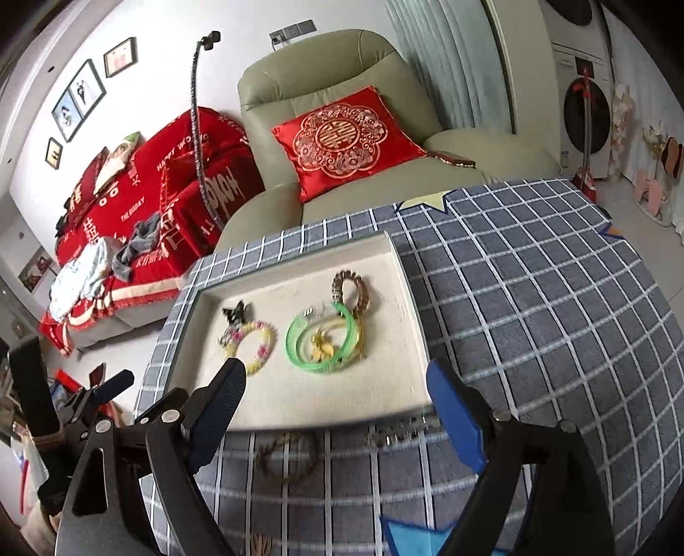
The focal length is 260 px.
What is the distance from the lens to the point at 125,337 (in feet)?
4.898

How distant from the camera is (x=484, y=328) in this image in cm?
21.6

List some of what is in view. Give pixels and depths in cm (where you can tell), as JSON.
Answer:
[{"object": "counter", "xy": [534, 299], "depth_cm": 21.0}, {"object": "brown beaded bracelet", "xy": [351, 291]}, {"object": "shallow cream tray", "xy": [389, 314], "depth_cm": 26.3}]

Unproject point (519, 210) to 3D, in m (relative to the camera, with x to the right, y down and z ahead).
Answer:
(0.263, -0.116, 0.295)

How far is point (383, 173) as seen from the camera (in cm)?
68.9

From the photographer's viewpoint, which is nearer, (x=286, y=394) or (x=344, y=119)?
(x=286, y=394)

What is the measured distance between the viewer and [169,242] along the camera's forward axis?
0.797 metres

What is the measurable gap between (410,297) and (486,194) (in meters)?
0.248

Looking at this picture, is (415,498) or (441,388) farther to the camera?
(415,498)

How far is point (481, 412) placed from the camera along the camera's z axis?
70 millimetres

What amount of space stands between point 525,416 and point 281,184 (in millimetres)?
1024

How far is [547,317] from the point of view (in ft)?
0.632

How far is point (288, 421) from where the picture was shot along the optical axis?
8.64 inches

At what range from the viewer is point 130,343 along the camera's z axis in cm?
141.7

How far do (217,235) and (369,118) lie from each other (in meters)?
0.646

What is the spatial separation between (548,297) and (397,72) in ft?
3.464

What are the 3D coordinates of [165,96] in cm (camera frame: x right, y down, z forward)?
(-109.6, -126.1, 106.9)

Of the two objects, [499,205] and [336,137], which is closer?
[499,205]
